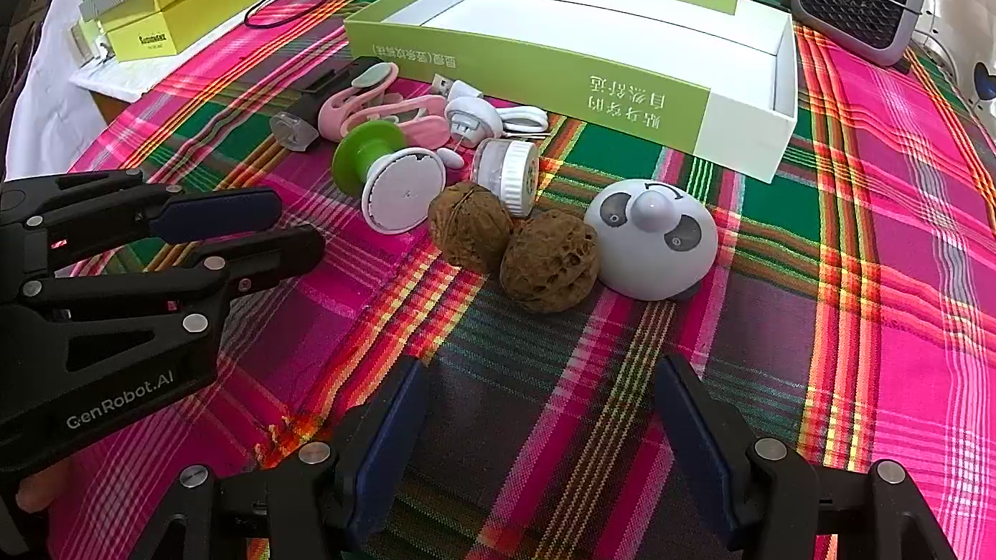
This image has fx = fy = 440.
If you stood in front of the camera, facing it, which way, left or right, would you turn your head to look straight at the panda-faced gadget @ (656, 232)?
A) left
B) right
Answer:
A
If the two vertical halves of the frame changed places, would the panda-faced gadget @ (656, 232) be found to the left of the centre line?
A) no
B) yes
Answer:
B
